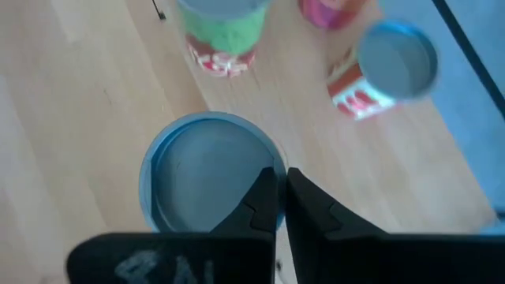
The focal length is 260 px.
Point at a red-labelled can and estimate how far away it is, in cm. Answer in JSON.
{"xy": [223, 65], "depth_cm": 20.7}
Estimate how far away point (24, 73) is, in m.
0.351
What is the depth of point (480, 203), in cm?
23.1
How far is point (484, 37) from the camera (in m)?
1.426
